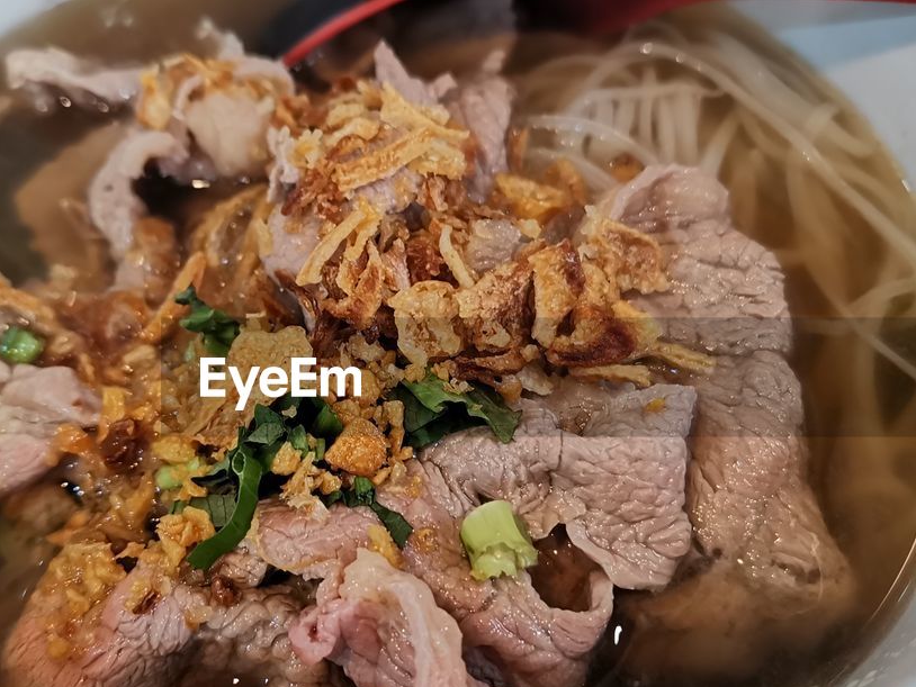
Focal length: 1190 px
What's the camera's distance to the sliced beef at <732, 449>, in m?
~0.15 metres
